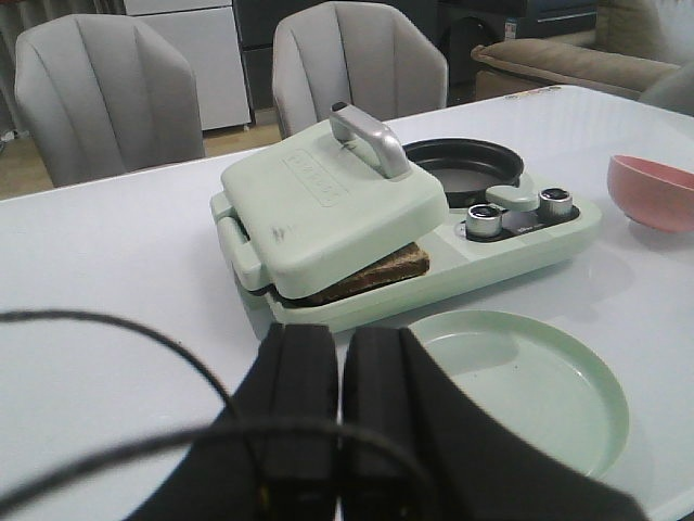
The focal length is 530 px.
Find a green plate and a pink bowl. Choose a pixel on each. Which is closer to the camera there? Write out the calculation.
Green plate: at (528, 373), depth ~ 42.7 cm
Pink bowl: at (654, 192), depth ~ 54.2 cm
Depths: 42.7 < 54.2
Closer to the camera: green plate
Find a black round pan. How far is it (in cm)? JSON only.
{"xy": [468, 165], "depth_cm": 67.4}
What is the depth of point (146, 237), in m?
0.684
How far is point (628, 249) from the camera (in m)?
0.584
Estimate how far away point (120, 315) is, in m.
0.543
